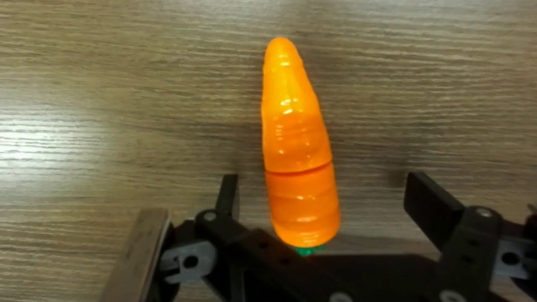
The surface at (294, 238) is 38 mm above the work surface.
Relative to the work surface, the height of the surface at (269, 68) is 19 mm.
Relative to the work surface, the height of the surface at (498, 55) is 0 mm.
